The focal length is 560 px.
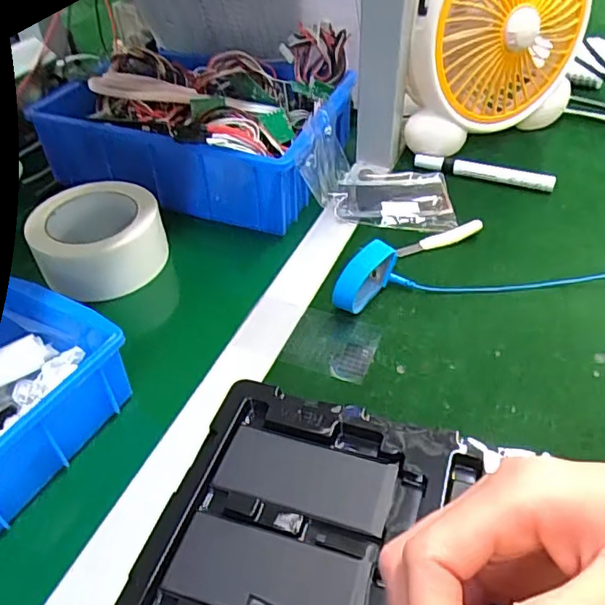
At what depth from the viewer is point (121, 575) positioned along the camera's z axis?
0.29 meters

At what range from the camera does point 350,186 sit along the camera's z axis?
56.2cm

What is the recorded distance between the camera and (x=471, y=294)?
471mm

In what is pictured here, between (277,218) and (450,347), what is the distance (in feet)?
0.67

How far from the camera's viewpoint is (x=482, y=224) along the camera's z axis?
0.52 m

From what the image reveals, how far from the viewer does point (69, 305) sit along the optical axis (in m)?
0.39

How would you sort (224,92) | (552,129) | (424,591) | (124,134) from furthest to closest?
(552,129)
(224,92)
(124,134)
(424,591)

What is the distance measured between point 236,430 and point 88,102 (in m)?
0.44

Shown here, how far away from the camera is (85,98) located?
60.8 centimetres

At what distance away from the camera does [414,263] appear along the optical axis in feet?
1.66

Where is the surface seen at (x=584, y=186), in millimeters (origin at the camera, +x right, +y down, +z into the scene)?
(288, -118, 578)

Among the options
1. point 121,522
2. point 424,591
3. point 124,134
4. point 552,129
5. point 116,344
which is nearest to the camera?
point 424,591

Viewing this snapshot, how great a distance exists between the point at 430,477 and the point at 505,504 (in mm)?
144

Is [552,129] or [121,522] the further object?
[552,129]

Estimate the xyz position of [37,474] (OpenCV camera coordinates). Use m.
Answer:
(-0.164, 0.106, 0.349)

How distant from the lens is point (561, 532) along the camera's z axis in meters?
0.18

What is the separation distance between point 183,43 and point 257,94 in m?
0.18

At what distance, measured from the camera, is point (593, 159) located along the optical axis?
620mm

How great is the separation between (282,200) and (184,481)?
0.909 ft

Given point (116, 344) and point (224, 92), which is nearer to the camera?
point (116, 344)

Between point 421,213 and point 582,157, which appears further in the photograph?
point 582,157

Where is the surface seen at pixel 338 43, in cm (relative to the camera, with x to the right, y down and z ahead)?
(3.7, -26.5, 57.6)

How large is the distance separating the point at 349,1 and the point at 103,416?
43.0 centimetres
